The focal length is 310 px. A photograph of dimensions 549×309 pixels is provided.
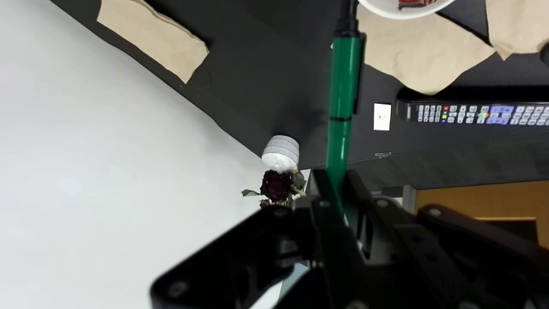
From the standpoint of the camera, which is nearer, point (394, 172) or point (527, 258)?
point (527, 258)

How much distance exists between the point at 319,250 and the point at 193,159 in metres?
0.673

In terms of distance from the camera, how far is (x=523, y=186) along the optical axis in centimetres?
175.9

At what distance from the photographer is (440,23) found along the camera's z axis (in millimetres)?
359

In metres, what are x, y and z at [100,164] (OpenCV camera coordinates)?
(-0.335, 0.016, 0.597)

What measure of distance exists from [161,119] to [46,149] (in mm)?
212

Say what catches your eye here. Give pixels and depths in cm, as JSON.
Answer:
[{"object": "green pen", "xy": [345, 77], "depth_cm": 14.2}]

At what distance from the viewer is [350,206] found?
152 millimetres

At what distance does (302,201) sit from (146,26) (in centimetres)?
46.1

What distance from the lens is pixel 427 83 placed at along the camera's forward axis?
435 millimetres

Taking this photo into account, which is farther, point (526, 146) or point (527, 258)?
point (526, 146)

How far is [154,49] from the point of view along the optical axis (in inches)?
20.71

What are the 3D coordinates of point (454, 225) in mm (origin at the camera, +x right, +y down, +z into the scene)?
(63, 25, 112)

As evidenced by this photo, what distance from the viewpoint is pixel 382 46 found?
40.7 cm

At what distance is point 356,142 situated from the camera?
619 mm

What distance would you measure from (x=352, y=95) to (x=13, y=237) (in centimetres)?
60.6

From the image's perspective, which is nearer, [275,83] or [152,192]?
[275,83]

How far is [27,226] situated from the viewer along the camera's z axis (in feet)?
1.704
